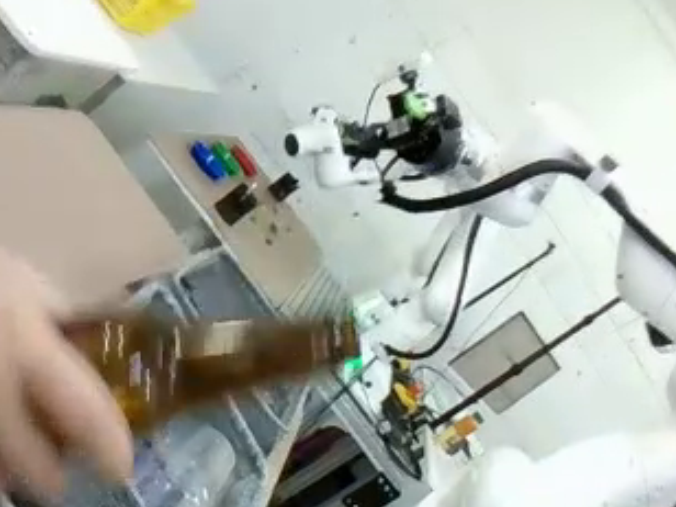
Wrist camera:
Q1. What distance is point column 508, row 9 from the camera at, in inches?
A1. Close to 136.8 inches.

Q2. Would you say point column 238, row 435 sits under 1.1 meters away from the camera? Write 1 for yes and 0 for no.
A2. 1

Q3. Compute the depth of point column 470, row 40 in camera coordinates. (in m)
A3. The camera is 3.521 meters from point column 470, row 40.

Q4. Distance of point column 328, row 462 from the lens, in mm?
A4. Approximately 2285 millimeters.

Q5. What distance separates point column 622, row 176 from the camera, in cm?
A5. Roughly 104.3 centimeters.

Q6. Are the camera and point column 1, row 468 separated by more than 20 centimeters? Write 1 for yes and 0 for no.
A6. 1

